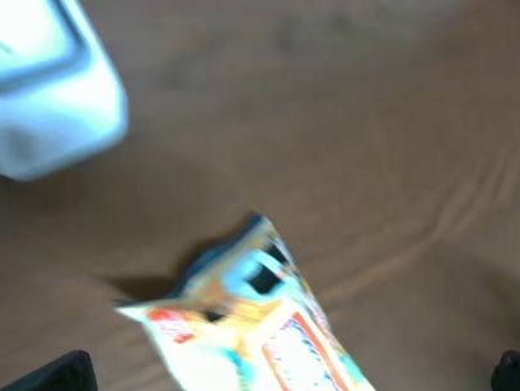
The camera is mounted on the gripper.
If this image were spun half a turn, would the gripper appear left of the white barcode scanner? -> Yes
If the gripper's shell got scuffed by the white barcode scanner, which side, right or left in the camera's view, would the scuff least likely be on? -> Right
